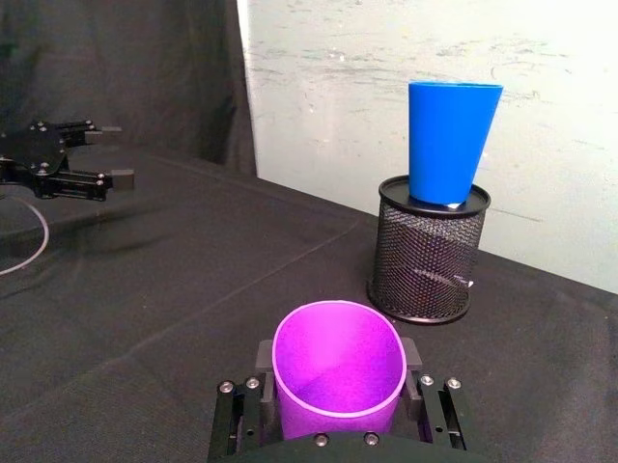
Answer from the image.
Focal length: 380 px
I'd like the distance from the camera to the spot at pixel (274, 280). Use mm.
363
How far into the scene is the spot at pixel (558, 181), counting from the camera, in mm?
582
Need depth of the spot at pixel (42, 342) from the camera. Use mm.
280
Estimate depth: the spot at pixel (430, 19). Use mm.
640
